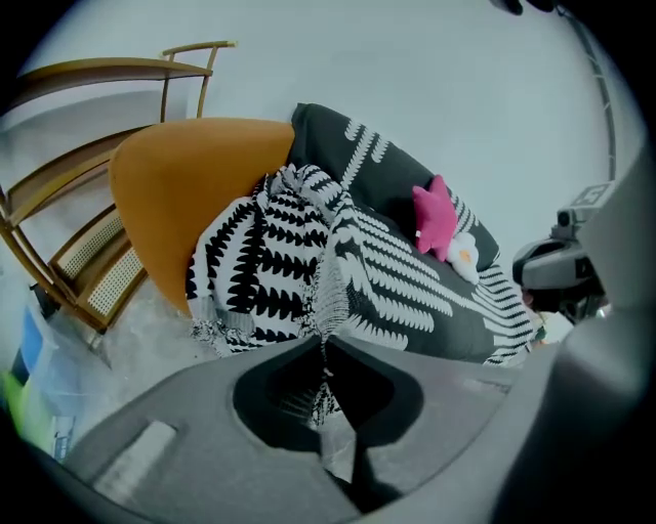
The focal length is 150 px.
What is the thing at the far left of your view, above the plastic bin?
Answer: It's a wooden shelf unit with woven-looking panels lower down.
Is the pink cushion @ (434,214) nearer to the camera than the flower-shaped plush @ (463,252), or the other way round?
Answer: The pink cushion
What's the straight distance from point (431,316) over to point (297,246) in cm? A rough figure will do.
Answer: 35 centimeters
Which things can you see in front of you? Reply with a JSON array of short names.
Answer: ["orange chair or sofa back", "black and white patterned blanket", "dark pillow with white pattern", "pink star-shaped plush", "white flower-shaped plush", "wooden shelf", "clear plastic bin", "grey and black device"]
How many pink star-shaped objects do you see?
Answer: Just one.
